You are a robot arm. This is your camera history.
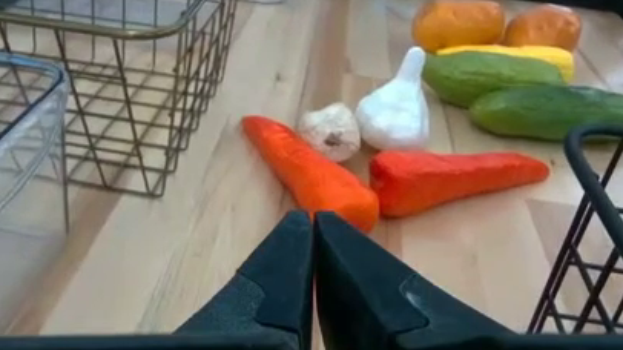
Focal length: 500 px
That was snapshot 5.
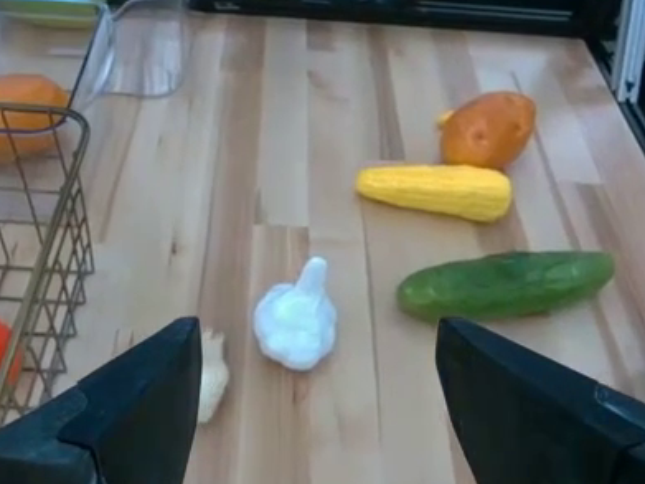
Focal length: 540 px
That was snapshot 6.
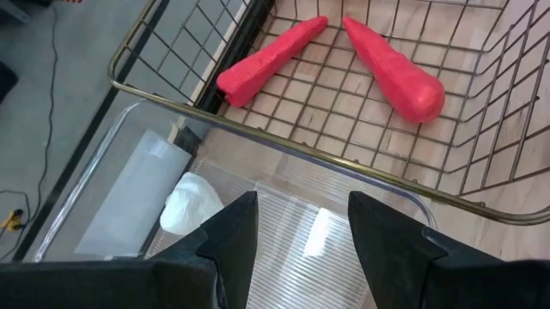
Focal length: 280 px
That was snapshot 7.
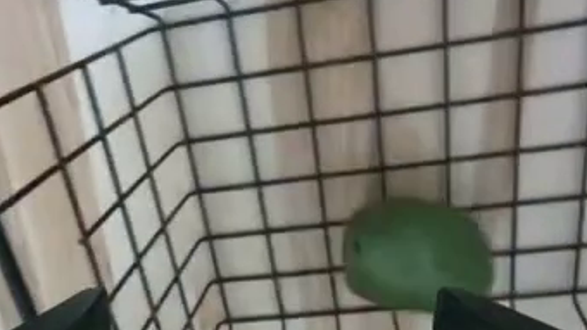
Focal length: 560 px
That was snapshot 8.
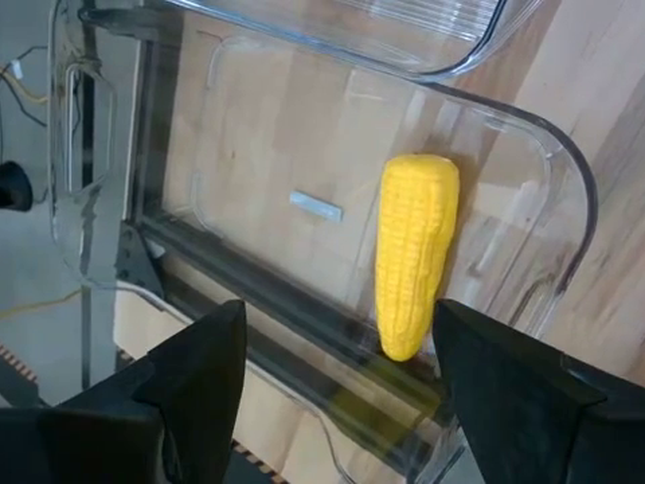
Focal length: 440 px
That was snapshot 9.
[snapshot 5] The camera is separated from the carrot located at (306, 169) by 30.3 cm.
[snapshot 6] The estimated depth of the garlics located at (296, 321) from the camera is 33.2 cm.
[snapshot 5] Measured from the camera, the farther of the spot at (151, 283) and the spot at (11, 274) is the spot at (151, 283).
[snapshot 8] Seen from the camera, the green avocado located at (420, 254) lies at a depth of 23.3 cm.
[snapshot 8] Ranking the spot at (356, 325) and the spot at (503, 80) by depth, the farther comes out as the spot at (356, 325).
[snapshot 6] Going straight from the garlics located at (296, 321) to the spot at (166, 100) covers 28.1 cm.
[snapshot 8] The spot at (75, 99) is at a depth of 25.2 cm.
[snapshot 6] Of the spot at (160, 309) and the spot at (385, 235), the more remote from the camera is the spot at (385, 235).
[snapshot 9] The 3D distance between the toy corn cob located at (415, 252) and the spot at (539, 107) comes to 9.3 cm.
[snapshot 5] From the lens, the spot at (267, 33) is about 51.7 cm away.
